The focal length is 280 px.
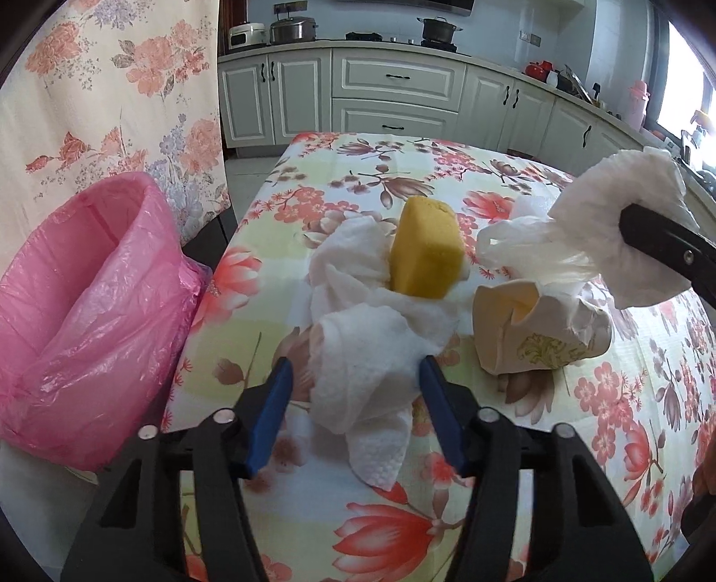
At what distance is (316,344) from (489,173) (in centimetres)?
34.0

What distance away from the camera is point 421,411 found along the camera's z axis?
138 millimetres

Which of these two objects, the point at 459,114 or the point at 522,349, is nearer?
the point at 522,349

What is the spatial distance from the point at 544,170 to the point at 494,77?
50.11 inches

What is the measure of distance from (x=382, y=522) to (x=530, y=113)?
6.152ft

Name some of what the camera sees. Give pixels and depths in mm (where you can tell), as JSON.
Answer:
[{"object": "crushed paper cup", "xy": [537, 331], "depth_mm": 122}, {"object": "crumpled white paper towel", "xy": [362, 371], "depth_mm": 103}, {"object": "yellow sponge", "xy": [425, 250], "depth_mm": 123}, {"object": "flowered table", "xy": [402, 515], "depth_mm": 103}, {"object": "pink bag", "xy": [89, 313]}]

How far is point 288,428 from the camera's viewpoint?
130 mm

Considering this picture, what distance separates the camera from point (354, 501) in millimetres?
108

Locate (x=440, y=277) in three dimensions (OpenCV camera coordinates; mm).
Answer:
(41, -8, 130)

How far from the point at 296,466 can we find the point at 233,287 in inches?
5.04

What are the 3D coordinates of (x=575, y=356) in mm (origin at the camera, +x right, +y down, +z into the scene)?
(137, 38, 129)

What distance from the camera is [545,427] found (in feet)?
0.412

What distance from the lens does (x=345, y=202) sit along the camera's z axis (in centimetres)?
25.1

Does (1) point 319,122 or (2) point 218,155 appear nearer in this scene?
(2) point 218,155

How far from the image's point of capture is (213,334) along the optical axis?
16.2 centimetres

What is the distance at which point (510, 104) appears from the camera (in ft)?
3.704

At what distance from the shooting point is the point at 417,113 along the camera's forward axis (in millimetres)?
1319

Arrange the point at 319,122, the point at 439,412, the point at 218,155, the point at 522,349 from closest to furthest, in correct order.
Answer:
the point at 439,412, the point at 522,349, the point at 218,155, the point at 319,122
